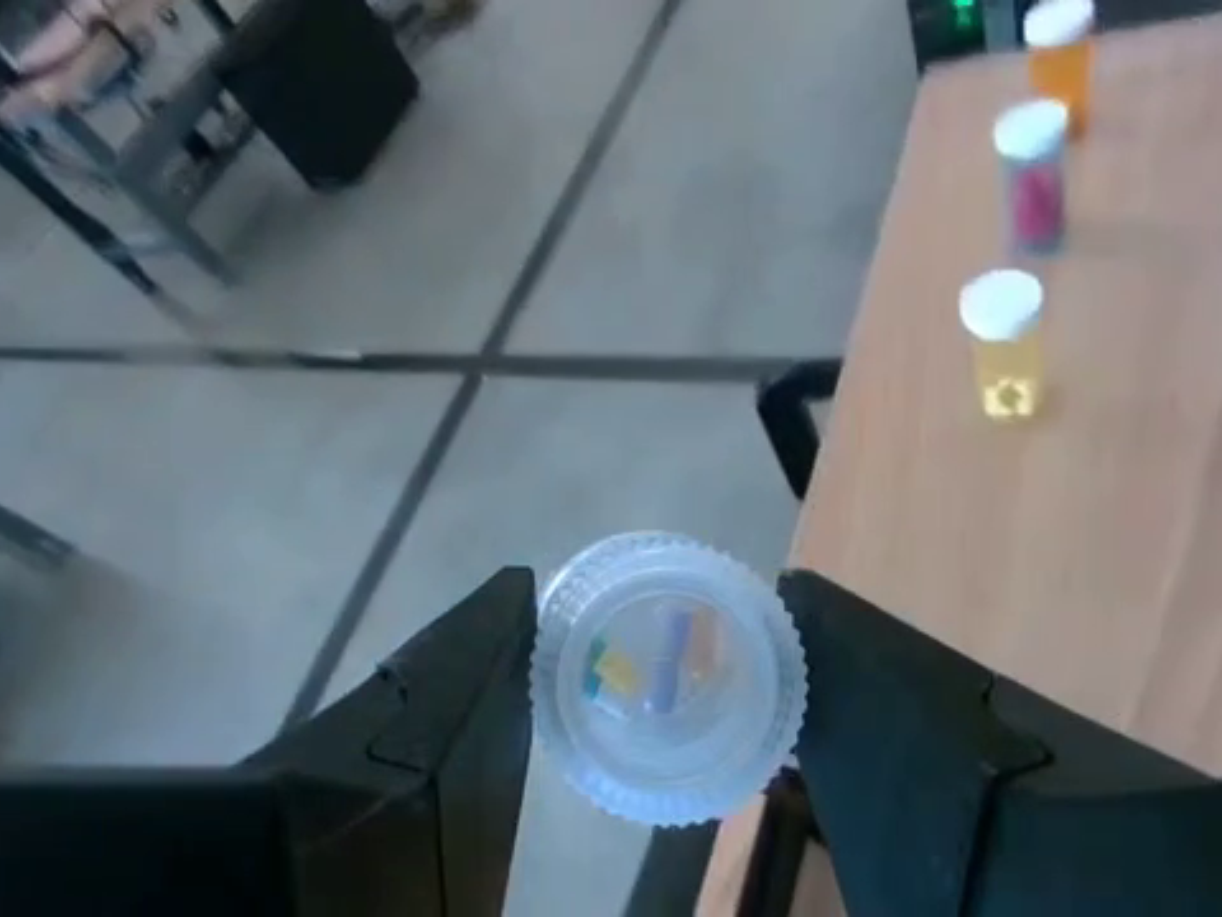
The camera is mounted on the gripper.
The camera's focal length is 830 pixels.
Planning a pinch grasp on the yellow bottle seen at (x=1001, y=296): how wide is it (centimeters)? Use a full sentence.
The yellow bottle seen at (x=1001, y=296) measures 2.4 centimetres across.
